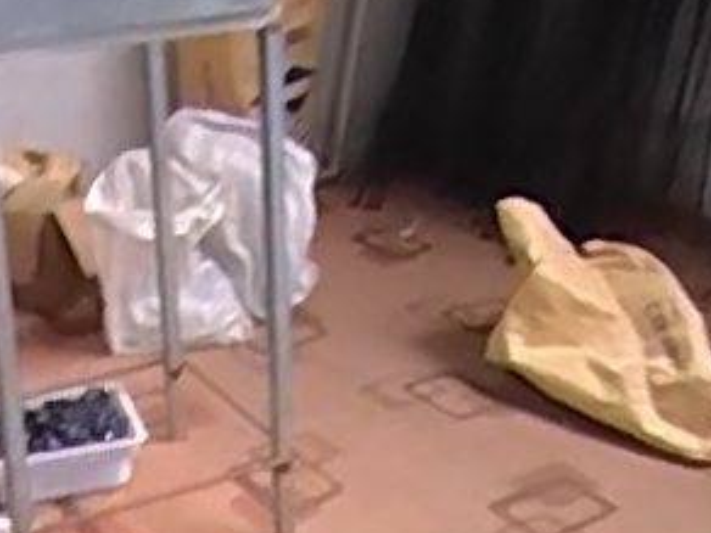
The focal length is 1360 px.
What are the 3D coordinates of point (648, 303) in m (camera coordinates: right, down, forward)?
(0.505, 0.063, 2.317)

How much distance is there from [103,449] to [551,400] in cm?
74.5

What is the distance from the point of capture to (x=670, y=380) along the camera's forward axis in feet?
7.28

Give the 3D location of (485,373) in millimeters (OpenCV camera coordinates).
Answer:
(232, 190, 2404)

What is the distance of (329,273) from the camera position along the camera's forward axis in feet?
9.66

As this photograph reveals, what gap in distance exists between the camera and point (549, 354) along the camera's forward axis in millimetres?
2340

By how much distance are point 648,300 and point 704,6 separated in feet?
2.62

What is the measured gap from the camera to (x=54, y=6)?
5.187 feet

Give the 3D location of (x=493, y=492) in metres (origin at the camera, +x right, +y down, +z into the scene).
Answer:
(0.214, 0.350, 2.103)

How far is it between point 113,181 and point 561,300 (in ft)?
2.72

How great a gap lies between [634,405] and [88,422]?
2.912 feet

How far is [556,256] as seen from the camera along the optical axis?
2380 millimetres

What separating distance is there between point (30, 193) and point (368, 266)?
734mm

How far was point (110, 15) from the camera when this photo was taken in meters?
1.58

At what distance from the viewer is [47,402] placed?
87.06 inches

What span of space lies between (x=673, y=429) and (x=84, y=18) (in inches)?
45.96

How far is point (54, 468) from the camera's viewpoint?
214.7cm

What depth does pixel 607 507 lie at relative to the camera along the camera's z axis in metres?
2.05
